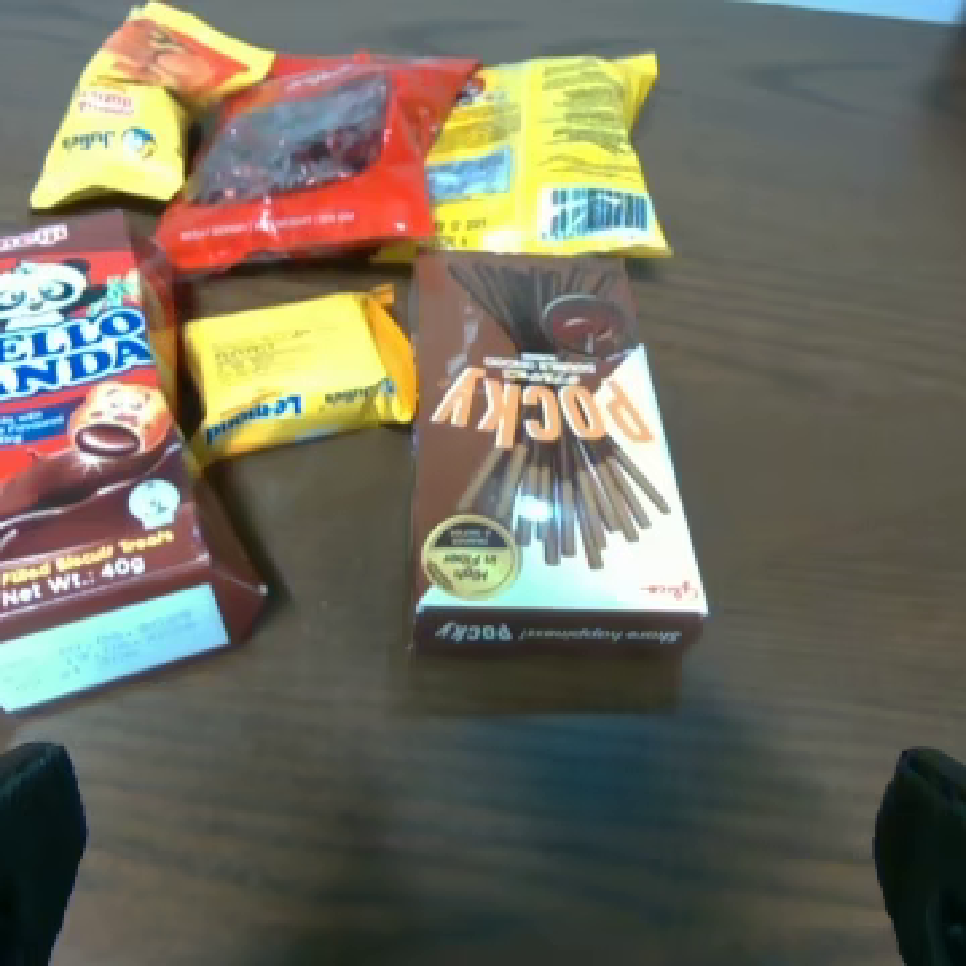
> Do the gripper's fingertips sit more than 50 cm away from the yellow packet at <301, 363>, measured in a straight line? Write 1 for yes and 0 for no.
0
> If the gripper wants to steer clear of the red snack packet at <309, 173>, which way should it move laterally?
right
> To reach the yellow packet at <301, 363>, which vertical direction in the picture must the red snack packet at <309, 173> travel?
down
